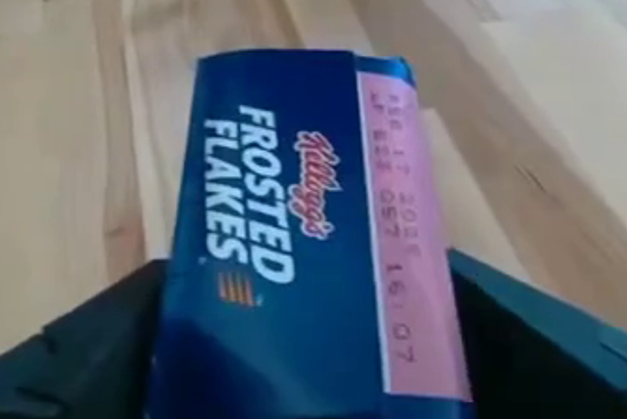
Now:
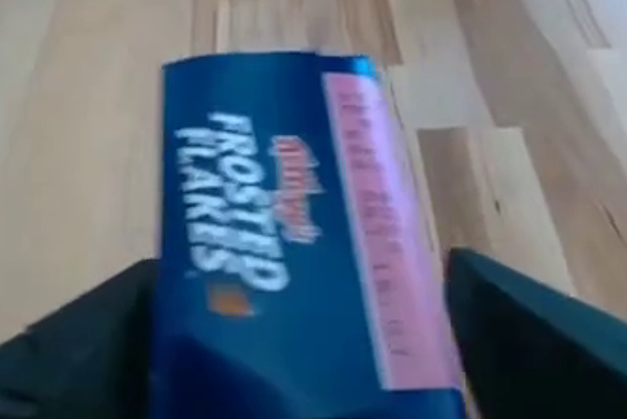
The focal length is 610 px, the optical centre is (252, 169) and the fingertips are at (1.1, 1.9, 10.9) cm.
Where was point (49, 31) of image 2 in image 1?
out of view
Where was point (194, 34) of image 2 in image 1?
[103, 73]
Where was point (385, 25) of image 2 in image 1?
[290, 32]
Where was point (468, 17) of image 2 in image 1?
[366, 13]
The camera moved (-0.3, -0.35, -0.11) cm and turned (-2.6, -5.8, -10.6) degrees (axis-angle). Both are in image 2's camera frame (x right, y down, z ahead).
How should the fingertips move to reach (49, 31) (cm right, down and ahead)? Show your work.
Match in image 1: out of view, so can't triangulate
Depth by eye ≈ 31.0 cm
Right of the camera = (x - centre x) * depth / focal length = (49 - 252) * 31.0 / 610 = -10.3 cm
Down from the camera = (y - centre y) * depth / focal length = (31 - 169) * 31.0 / 610 = -7.0 cm
From the fingertips = (right, down, depth) - fingertips = (-10.3, -7.0, 31.0) - (1.1, 1.9, 10.9) = (-11.4, -8.9, 20.1) cm
Would the fingertips close on that exact spot? no
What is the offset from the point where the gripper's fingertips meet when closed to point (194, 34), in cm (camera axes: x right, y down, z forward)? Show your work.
Match in image 1: (103, 73)
Lens distortion: small
With the camera's turn undone = (103, 73) rotated by (2.6, 5.8, 10.6) degrees = (188, 27)
Shift in y = 27 - 34 = -7 px, too small to triangulate
Depth by eye ≈ 30.4 cm
Right of the camera = (x - centre x) * depth / focal length = (194 - 252) * 30.4 / 610 = -2.9 cm
Down from the camera = (y - centre y) * depth / focal length = (34 - 169) * 30.4 / 610 = -6.7 cm
From the fingertips = (right, down, depth) - fingertips = (-2.9, -6.7, 30.4) - (1.1, 1.9, 10.9) = (-4.0, -8.6, 19.5) cm
Would the fingertips close on that exact spot? no
